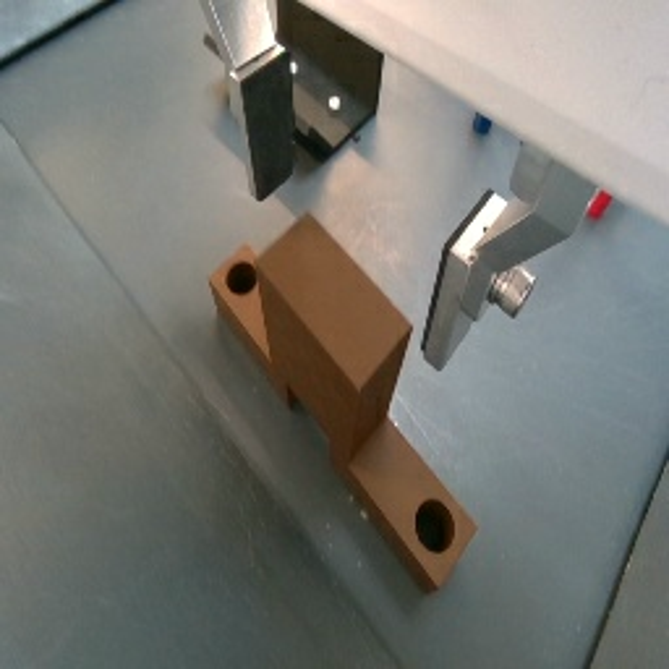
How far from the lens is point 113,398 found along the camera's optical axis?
20.2 centimetres

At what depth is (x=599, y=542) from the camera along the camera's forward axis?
0.735 feet

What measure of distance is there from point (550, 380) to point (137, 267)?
284mm

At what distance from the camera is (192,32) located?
0.390 metres

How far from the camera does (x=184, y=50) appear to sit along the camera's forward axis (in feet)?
1.247

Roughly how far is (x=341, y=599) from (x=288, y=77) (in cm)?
17.9

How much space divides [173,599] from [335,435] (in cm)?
8.6

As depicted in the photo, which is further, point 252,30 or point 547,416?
point 547,416

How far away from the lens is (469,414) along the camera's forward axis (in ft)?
0.822

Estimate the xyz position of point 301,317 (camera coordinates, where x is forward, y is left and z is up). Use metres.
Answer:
(0.156, 0.010, 0.005)

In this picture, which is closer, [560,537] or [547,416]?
[560,537]

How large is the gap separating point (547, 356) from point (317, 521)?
17.0cm

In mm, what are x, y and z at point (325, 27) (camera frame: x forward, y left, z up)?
(338, 1, 192)

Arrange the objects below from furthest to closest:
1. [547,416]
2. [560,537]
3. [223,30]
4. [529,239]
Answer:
[547,416]
[560,537]
[223,30]
[529,239]

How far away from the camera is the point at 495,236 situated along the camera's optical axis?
104 millimetres

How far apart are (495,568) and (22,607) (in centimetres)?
20.9

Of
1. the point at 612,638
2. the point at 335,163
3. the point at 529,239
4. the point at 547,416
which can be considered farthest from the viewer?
the point at 335,163

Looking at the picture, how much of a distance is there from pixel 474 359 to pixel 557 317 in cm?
6.8

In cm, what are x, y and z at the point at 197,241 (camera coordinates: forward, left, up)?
(29.6, 9.4, 5.0)

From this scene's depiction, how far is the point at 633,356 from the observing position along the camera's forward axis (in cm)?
26.8

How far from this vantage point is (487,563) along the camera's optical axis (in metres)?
0.219

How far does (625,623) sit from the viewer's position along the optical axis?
0.198 m
